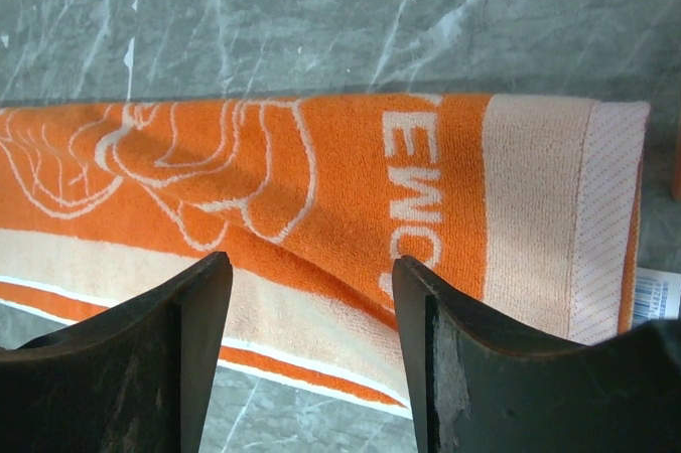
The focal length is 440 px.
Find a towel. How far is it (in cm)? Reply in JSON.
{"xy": [73, 198], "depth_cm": 34.2}
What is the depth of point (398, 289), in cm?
13.3
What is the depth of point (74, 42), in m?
0.351
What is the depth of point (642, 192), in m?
0.177
